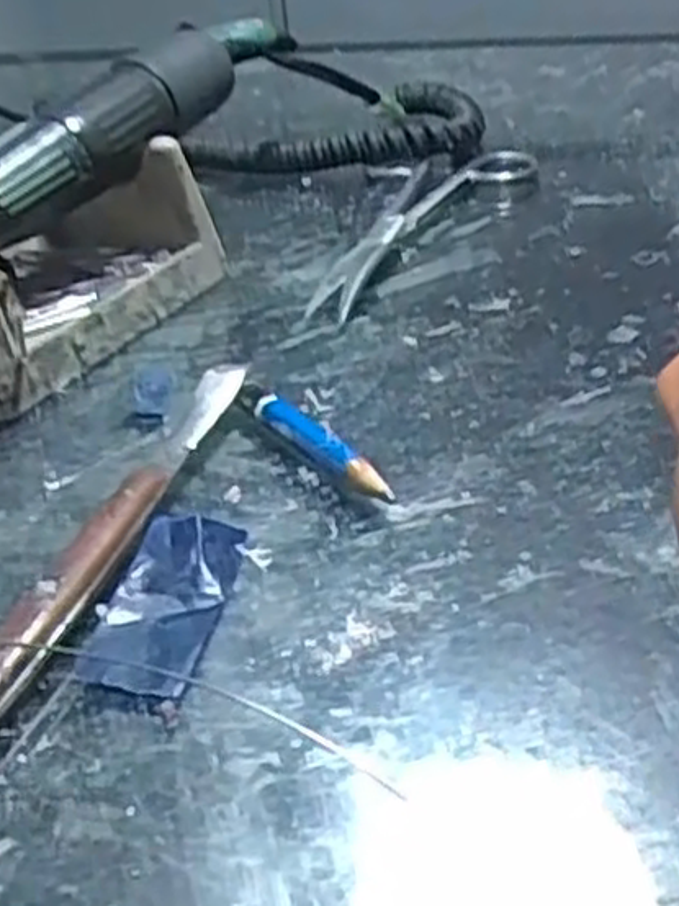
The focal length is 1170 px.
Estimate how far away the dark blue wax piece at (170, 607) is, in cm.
23.1
